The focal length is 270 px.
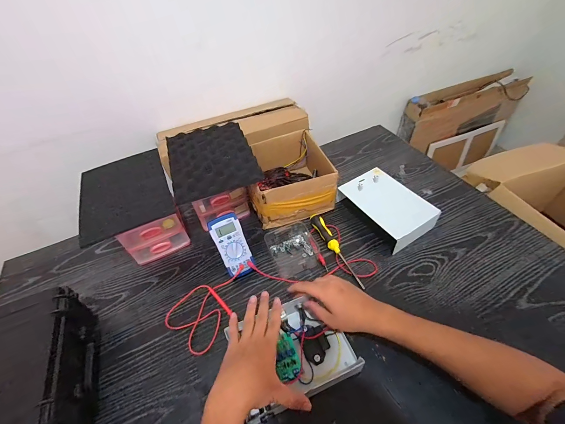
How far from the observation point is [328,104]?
98.55 inches

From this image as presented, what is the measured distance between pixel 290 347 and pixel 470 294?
39.3 centimetres

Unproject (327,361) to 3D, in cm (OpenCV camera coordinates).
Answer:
(8.0, 26.8, 48.3)

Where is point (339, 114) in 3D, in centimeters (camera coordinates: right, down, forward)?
(53.0, -91.4, 249.0)

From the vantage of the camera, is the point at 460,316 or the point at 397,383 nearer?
the point at 397,383

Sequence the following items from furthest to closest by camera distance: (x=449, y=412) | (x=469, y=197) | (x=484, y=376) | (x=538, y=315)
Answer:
1. (x=469, y=197)
2. (x=538, y=315)
3. (x=449, y=412)
4. (x=484, y=376)

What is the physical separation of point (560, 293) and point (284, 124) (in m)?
0.97

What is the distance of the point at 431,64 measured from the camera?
1.69m

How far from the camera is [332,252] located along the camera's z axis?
0.63 m

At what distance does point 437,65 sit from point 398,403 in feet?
6.19

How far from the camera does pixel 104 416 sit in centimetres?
45.3

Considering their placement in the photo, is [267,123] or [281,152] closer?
[281,152]

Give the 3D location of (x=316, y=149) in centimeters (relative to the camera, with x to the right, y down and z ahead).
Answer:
(9.1, -16.9, 71.6)

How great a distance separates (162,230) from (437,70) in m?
1.88

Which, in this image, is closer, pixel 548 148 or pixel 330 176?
pixel 330 176

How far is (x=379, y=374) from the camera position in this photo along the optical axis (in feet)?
1.57

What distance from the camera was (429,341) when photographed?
1.368 feet

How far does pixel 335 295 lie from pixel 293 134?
1.562ft

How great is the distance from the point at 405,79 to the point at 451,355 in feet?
6.54

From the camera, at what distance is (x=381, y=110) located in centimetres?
217.4

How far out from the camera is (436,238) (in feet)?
2.15

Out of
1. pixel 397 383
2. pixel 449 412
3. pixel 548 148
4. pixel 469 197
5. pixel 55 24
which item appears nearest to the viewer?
pixel 449 412

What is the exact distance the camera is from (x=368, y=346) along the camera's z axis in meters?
0.51
